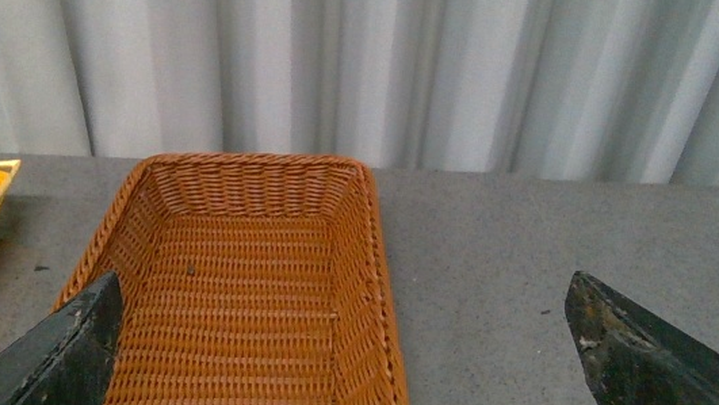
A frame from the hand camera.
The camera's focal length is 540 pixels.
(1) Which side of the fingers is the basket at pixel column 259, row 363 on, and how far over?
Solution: I'd say 3.1cm left.
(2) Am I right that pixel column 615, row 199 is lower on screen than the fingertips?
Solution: No.
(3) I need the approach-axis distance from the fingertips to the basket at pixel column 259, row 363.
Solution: That'd be 20.1cm.
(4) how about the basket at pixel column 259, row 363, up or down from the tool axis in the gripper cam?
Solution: The gripper should go down.
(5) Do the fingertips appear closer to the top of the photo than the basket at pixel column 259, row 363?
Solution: Yes.
